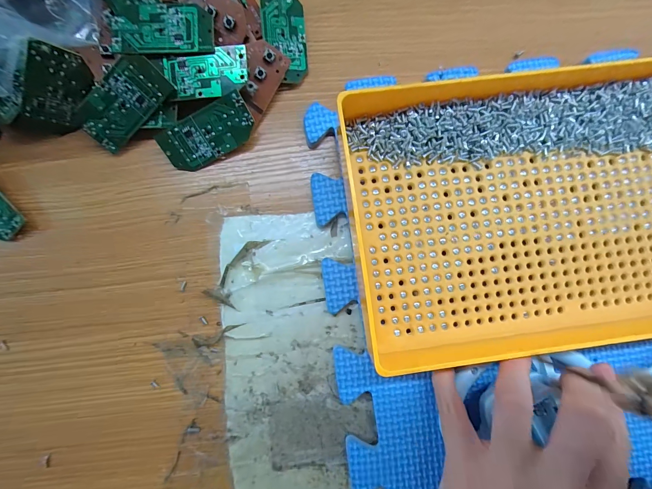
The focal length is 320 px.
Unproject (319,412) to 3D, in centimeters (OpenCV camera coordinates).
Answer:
(-0.4, 10.5, 19.8)

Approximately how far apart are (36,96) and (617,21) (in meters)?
0.387

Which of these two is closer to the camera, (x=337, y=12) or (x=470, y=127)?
(x=470, y=127)

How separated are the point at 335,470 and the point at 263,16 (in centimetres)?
29.3

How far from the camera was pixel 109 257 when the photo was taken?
204 millimetres

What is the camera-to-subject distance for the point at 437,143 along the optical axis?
0.189m

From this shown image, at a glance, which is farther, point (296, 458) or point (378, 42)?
point (378, 42)

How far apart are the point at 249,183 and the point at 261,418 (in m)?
0.151

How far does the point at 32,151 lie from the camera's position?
0.204m

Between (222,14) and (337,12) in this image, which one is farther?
(337,12)

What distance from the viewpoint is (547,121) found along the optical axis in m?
0.188

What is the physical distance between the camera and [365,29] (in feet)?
0.729

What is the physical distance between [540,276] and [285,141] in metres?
0.180

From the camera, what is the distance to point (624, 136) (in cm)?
19.3

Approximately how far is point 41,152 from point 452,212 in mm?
265

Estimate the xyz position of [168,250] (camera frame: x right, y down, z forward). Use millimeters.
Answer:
(-102, 4, 204)

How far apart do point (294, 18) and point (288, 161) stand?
0.311 feet

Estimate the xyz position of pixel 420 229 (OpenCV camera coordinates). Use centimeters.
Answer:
(5.6, -0.9, 18.9)

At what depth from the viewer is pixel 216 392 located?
0.198 meters

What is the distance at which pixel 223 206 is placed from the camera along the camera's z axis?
208mm

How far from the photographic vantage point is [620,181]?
0.638ft
